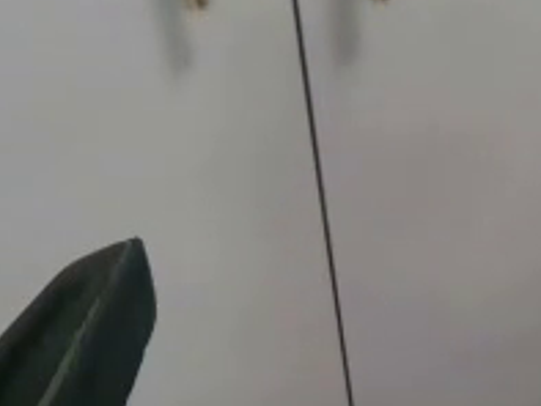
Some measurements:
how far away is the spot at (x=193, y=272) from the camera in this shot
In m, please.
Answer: 0.537
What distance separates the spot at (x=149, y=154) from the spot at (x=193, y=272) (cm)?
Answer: 8.3
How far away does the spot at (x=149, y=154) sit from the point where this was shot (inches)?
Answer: 19.2
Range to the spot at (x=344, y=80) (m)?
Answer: 0.456
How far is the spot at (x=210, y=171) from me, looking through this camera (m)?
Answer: 0.493
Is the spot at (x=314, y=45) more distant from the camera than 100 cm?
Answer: No.
